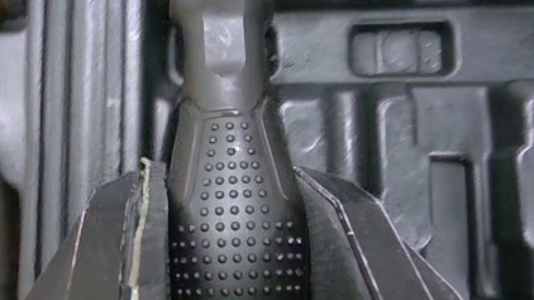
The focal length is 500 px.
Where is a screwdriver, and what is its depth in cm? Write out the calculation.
Pixel: (237, 218)
Endpoints: (171, 157), (287, 156)
Size in pixels = √((287 − 171)² + (157 − 156)²) = 116 px
Actual size ≈ 1.9 cm
Depth = focal length × actual size / size in pixels = 500 × 1.9 / 116 = 8.2 cm
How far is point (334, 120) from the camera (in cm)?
11.2
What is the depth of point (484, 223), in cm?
10.9
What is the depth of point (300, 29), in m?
0.119
